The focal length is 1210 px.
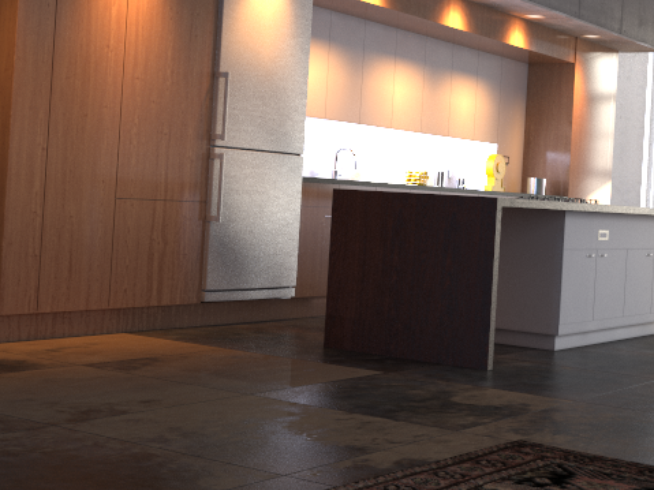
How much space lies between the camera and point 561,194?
40.8 ft

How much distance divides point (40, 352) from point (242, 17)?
9.08ft

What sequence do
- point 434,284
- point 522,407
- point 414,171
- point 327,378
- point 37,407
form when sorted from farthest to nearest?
point 414,171, point 434,284, point 327,378, point 522,407, point 37,407

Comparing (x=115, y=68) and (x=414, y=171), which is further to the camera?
(x=414, y=171)

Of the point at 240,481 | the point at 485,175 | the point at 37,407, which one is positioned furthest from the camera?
the point at 485,175

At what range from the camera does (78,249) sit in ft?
23.7

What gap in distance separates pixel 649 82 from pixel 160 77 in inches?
563

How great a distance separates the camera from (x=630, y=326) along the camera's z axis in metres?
8.73

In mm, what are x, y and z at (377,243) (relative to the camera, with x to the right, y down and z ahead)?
(300, -9, 7146)

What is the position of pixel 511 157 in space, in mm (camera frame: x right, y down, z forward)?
(1924, -911, 12500)

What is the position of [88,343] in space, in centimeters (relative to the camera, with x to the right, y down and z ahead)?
(-135, 55, 705)

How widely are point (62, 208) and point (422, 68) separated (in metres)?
4.80

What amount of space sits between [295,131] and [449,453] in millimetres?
4561

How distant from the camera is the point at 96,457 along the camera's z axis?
4.16 metres

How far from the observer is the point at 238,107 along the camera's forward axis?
8.16 metres

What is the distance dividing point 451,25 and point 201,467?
274 inches

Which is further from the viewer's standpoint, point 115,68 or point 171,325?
point 171,325

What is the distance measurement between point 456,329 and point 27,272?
2424mm

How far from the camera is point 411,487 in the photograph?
12.6ft

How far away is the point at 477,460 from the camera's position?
14.0ft

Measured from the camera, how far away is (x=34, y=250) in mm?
6979

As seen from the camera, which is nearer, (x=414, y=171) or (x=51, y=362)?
(x=51, y=362)

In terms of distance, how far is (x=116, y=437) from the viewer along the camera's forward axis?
14.8ft
